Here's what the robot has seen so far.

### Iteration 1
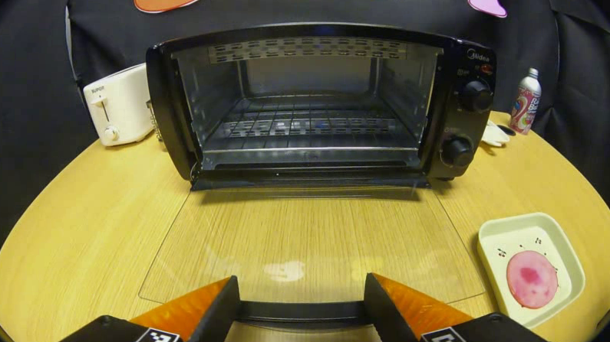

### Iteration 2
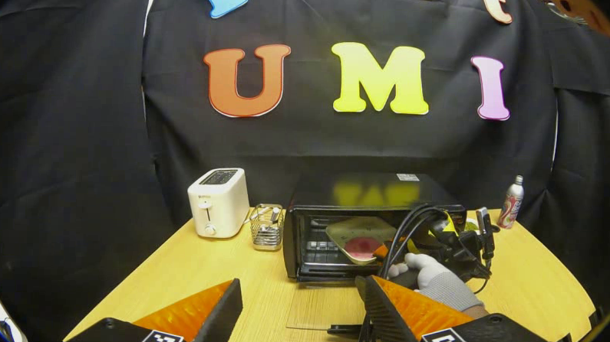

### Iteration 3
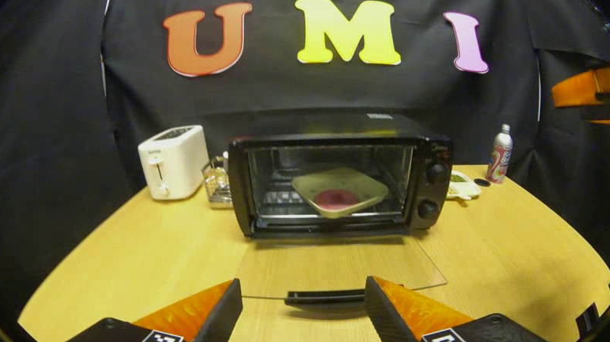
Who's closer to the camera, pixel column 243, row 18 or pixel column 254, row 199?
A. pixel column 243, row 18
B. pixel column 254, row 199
B. pixel column 254, row 199
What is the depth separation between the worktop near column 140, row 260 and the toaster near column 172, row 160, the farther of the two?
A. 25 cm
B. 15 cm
B. 15 cm
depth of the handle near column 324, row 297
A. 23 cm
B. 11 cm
A. 23 cm
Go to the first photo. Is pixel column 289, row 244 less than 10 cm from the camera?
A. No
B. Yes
A. No
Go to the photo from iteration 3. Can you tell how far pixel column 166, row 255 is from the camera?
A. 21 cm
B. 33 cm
B. 33 cm
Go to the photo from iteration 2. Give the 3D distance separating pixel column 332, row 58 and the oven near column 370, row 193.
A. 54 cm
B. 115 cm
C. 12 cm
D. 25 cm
A. 54 cm
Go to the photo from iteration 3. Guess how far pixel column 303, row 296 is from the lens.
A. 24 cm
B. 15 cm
A. 24 cm
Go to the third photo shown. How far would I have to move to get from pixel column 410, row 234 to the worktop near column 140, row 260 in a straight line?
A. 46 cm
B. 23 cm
A. 46 cm
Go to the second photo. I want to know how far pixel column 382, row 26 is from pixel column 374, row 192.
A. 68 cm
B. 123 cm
A. 68 cm
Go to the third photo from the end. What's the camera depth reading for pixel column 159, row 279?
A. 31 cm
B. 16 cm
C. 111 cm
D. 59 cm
B. 16 cm
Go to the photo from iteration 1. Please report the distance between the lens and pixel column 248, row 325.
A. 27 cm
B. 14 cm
B. 14 cm
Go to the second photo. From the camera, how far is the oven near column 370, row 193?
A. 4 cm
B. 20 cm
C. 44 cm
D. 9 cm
C. 44 cm
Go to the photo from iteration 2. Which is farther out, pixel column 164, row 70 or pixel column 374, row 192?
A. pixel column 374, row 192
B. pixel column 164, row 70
B. pixel column 164, row 70
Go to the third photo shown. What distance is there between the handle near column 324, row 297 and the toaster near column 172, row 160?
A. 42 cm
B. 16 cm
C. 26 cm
A. 42 cm
